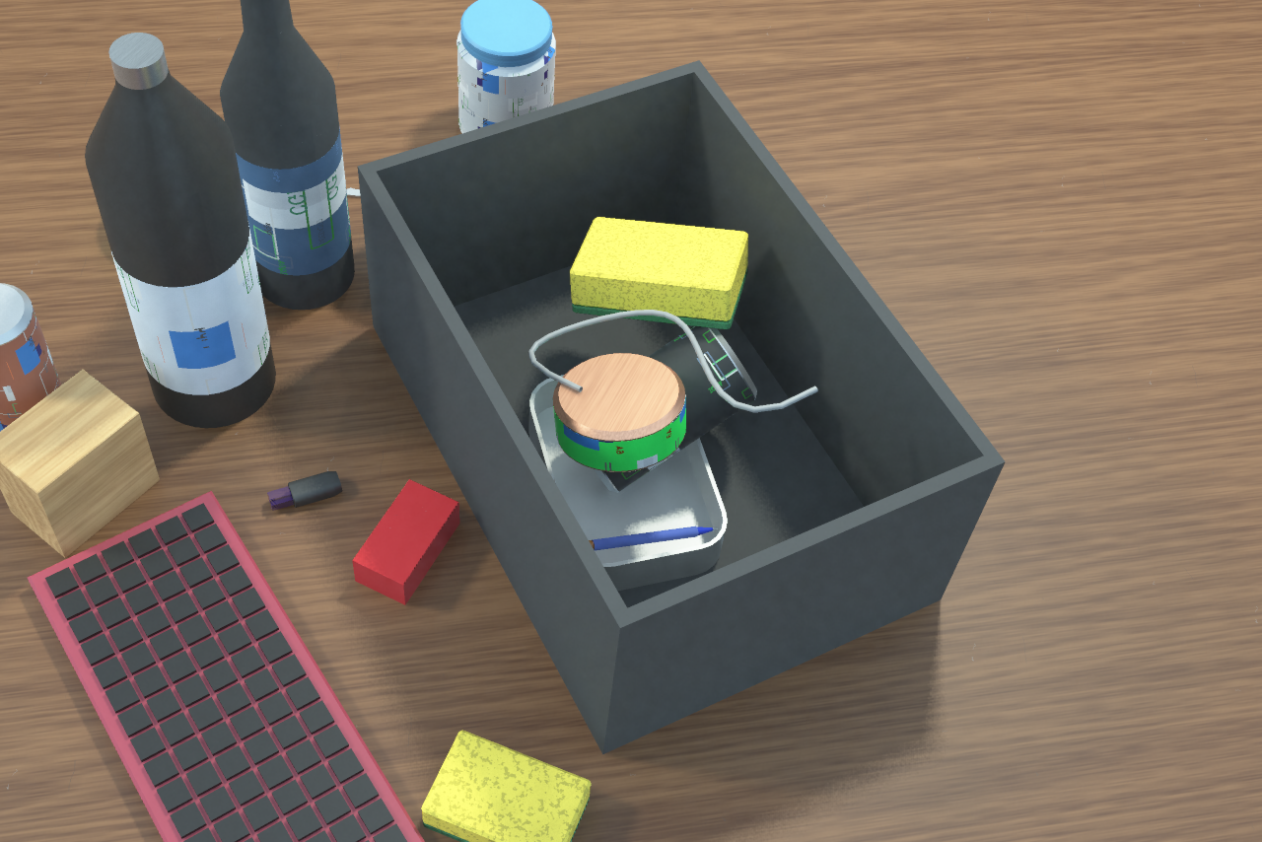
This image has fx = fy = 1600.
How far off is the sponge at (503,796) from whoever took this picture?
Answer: ~96.5 centimetres
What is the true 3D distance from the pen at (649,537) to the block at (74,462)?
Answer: ~37.3 centimetres
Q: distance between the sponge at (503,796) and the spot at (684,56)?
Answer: ~70.3 centimetres
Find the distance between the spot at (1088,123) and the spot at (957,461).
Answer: ~51.8 centimetres
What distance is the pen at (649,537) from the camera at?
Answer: ~107.0 centimetres
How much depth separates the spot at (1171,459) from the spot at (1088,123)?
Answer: ~20.2 centimetres
